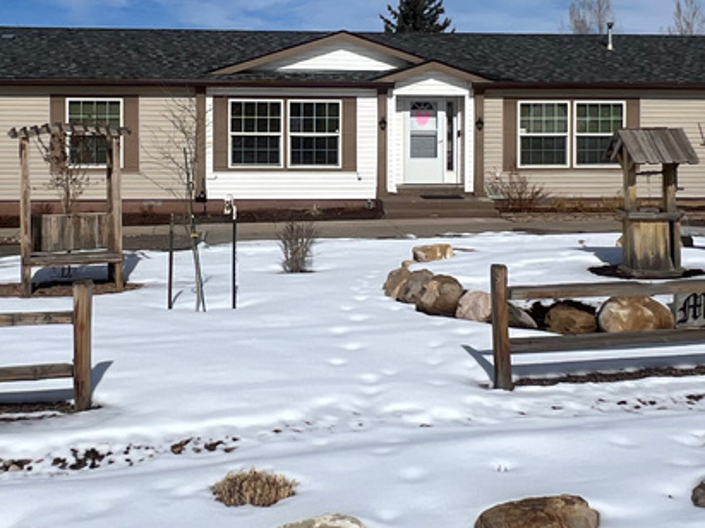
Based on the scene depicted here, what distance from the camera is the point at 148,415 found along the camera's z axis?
657 cm

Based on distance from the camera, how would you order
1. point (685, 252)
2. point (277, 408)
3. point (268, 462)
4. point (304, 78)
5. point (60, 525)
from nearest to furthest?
1. point (60, 525)
2. point (268, 462)
3. point (277, 408)
4. point (685, 252)
5. point (304, 78)

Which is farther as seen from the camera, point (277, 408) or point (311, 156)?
point (311, 156)

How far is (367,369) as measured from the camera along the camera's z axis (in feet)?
25.4

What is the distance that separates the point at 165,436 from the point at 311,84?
15276 mm

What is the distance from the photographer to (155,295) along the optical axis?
10.9 m

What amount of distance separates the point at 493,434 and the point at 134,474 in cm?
239

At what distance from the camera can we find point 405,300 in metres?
10.2

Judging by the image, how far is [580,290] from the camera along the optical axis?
7210mm

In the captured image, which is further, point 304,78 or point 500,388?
point 304,78

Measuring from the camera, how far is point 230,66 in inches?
802

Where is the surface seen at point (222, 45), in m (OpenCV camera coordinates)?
(-3.71, -6.21, 23.41)

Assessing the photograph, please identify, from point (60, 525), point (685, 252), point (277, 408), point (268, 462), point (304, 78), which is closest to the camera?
point (60, 525)

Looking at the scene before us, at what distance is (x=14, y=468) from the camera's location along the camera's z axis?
5786 mm

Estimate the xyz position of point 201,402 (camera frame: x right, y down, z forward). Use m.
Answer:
(-1.19, 1.04, 6.84)

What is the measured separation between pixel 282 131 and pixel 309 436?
49.9 ft

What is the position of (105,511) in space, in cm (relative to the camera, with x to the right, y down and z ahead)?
(-139, 136, 499)

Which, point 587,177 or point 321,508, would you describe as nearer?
point 321,508

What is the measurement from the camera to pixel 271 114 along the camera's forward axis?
2078 cm

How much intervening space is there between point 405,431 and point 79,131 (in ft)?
31.3

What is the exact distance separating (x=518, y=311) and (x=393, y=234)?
26.2 feet

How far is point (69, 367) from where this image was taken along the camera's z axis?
658 centimetres

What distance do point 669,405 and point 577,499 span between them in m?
2.55
